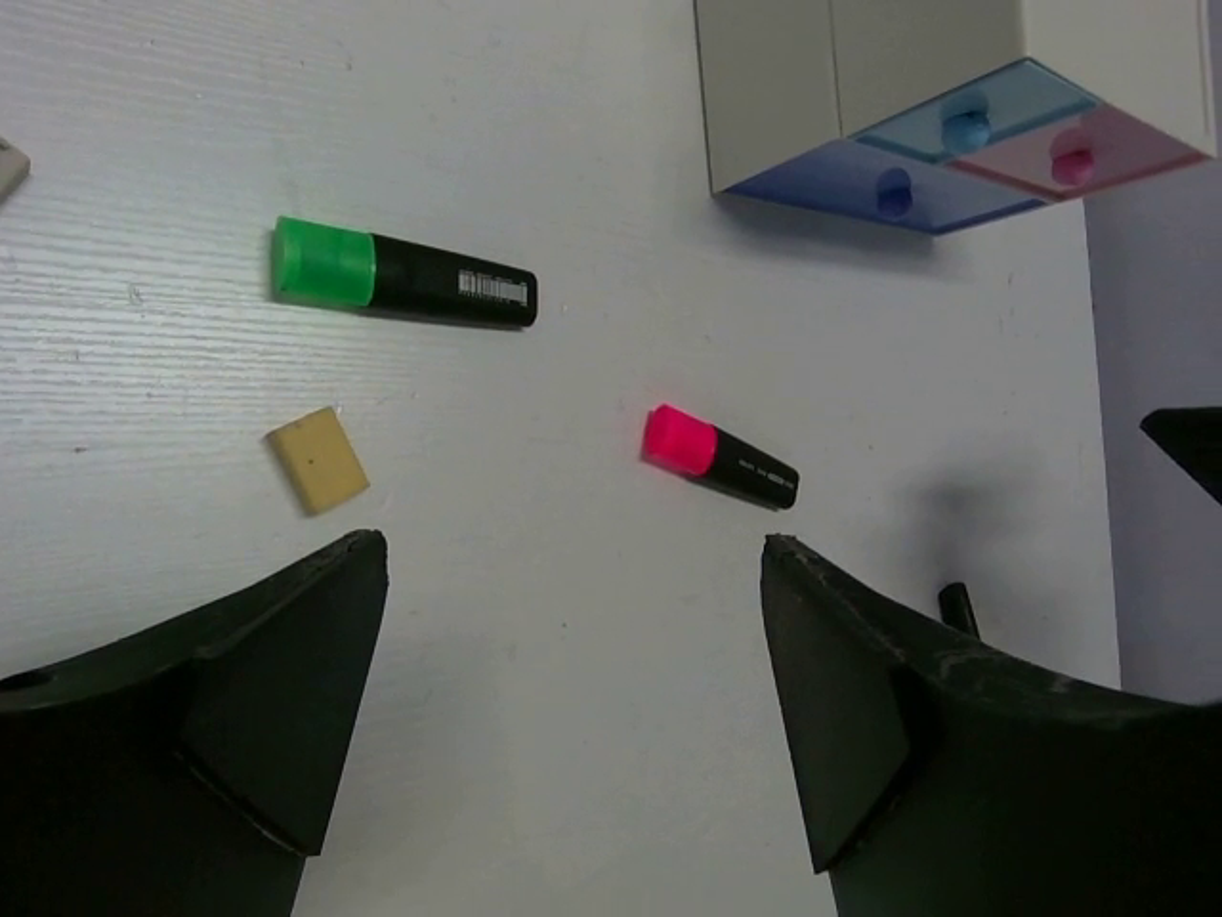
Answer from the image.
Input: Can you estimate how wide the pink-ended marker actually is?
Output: Roughly 2.7 centimetres
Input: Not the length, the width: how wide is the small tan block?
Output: Roughly 2.3 centimetres
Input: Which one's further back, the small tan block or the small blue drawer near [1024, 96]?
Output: The small blue drawer
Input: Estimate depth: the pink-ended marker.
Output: Roughly 36.0 centimetres
